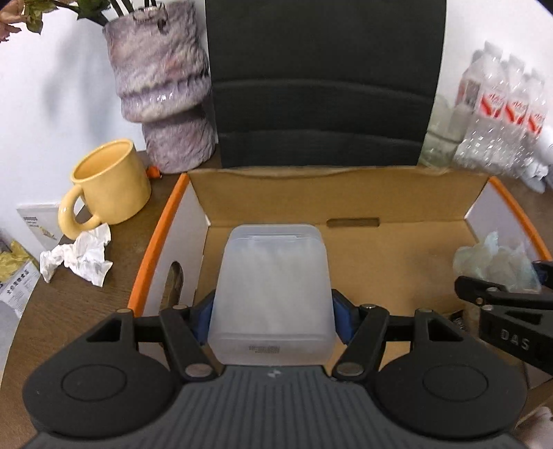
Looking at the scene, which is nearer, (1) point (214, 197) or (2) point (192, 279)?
(2) point (192, 279)

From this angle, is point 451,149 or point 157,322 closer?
point 157,322

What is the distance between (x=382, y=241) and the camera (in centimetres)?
24.8

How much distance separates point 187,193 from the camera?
22.0 cm

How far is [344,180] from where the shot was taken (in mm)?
227

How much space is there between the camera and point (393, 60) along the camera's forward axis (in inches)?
8.12

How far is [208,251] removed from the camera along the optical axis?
0.249 metres

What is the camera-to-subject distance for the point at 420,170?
0.704ft

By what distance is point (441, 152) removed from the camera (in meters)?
0.324

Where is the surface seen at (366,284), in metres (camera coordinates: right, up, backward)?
(0.081, -0.047, -0.219)

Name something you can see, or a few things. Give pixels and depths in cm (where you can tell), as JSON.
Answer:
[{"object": "bag", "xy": [494, 266], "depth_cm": 13.7}, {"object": "open cardboard box", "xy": [346, 197], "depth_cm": 24.1}, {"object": "yellow mug", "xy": [111, 183], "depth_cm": 25.2}, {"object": "purple vase", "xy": [162, 86], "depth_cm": 24.9}, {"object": "frosted white plastic case", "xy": [273, 290]}]

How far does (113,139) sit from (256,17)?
0.396 meters

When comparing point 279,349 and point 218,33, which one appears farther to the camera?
point 218,33

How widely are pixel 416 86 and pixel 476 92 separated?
162mm

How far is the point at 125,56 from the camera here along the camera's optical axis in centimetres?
20.8

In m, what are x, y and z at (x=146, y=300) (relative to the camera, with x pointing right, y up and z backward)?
(-0.080, -0.043, -0.143)

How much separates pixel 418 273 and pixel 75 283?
1.208ft

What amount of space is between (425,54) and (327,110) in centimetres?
13.4
